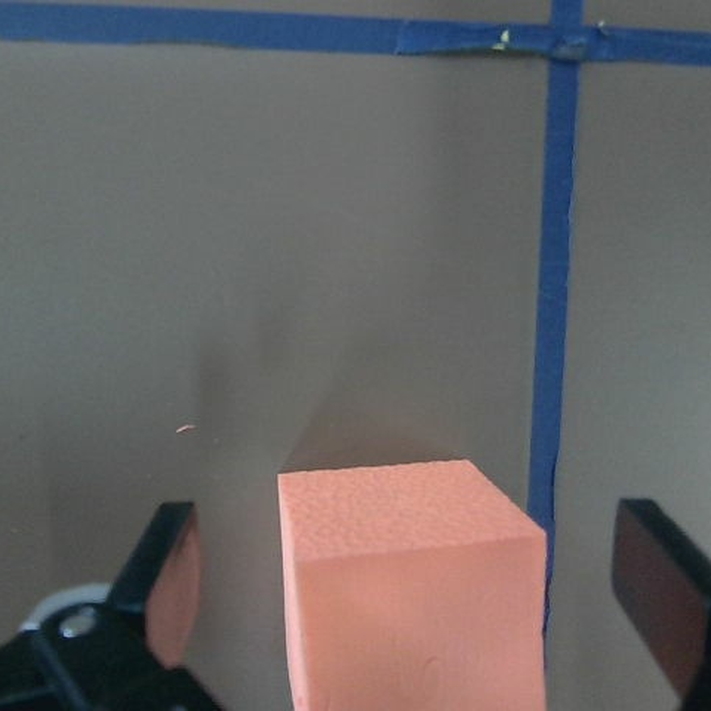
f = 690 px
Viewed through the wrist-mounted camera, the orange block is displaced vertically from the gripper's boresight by 0.7cm down.
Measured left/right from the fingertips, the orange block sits 0.3cm to the right.
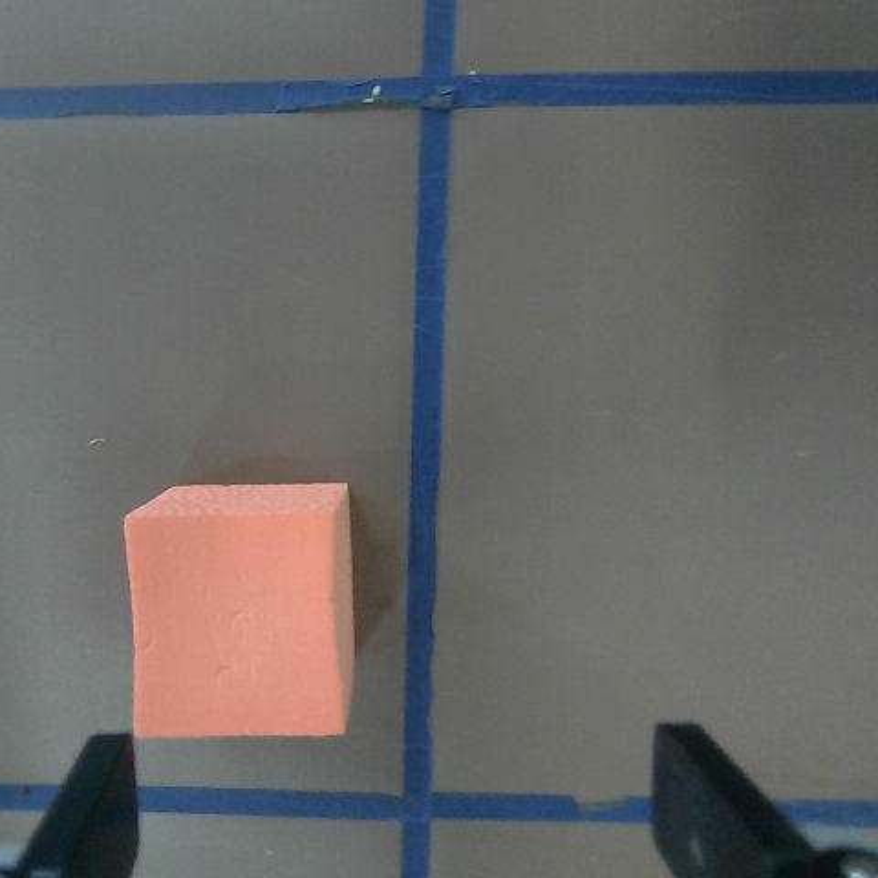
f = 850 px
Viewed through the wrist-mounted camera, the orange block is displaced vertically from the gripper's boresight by 1.7cm up.
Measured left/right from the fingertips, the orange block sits 3.6cm to the left.
